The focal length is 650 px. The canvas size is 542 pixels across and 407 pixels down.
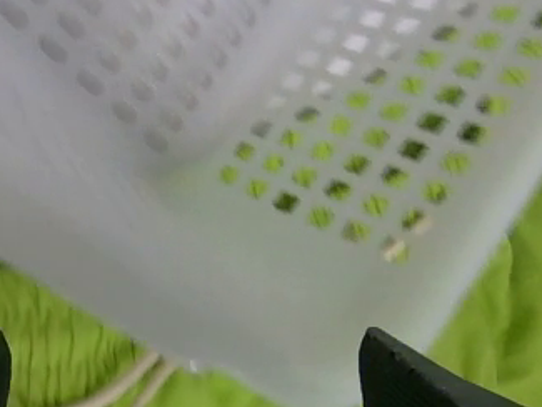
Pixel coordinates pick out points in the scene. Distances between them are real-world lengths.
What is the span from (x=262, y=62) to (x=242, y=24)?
1.6 cm

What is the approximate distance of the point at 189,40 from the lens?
22.7 centimetres

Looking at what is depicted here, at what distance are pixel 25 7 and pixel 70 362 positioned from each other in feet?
0.372

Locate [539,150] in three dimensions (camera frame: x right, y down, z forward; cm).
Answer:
(7.1, -1.4, 18.1)

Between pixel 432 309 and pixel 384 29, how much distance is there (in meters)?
0.111

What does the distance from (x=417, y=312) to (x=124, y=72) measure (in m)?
0.123

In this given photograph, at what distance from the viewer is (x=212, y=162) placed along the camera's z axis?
0.234m

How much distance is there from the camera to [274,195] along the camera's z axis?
212 mm

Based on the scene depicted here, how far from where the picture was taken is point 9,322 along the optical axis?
19.1cm

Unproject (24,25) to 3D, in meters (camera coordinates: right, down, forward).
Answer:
(-0.076, -0.055, 0.194)

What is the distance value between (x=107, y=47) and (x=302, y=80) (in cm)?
7.2

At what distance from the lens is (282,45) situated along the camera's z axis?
248 millimetres

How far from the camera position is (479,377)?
14.43 inches

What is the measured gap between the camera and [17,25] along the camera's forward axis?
19.3cm

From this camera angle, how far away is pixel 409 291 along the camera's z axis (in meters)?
0.170

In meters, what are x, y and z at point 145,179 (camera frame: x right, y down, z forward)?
(-0.044, -0.009, 0.223)

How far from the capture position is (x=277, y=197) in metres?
0.212
